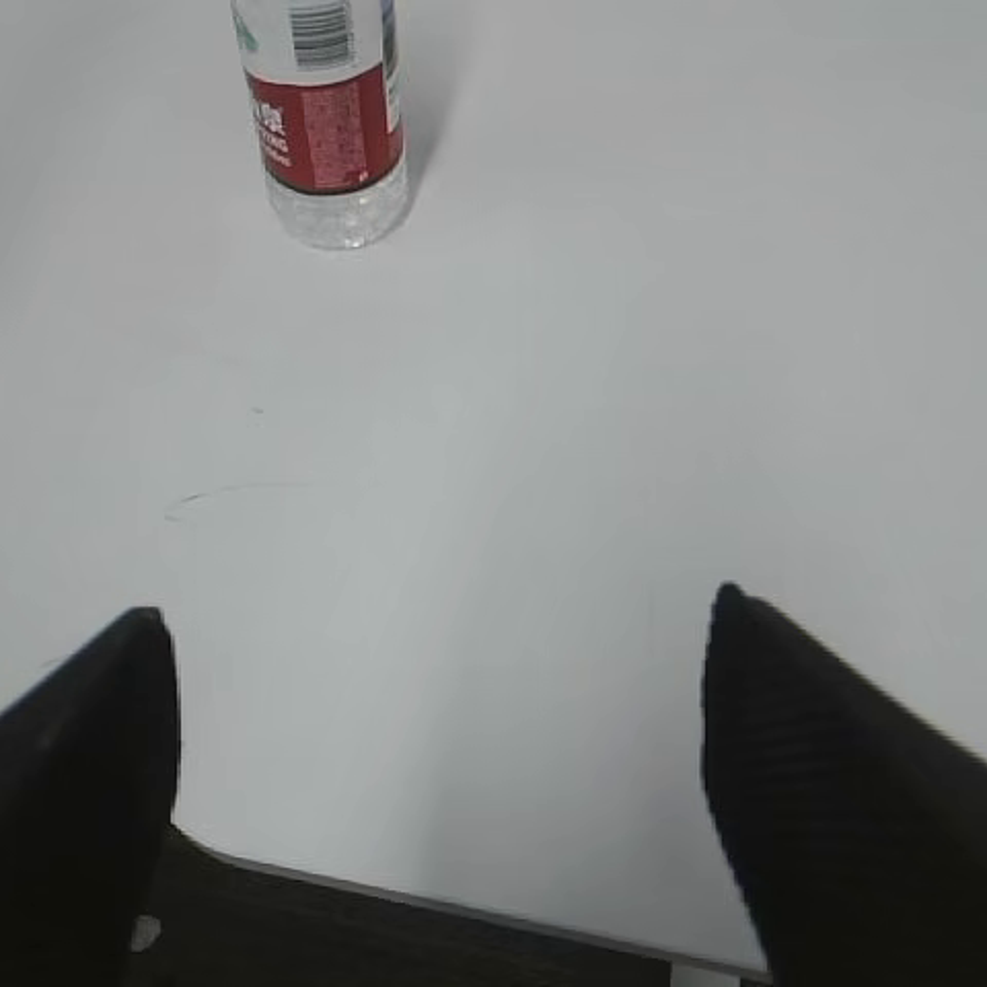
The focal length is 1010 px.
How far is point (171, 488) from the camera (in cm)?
38.9
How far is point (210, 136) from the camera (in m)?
0.502
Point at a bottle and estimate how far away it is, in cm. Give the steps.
Location: (325, 124)
Opposite edges: (254, 128), (402, 117)
Apparent size = sqrt((402 - 254)**2 + (128 - 117)**2) = 148 px
Real size ~ 6.0 cm
Distance = focal length * real size / apparent size = 1010 * 6.0 / 148 = 40.9 cm
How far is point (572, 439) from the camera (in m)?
0.399
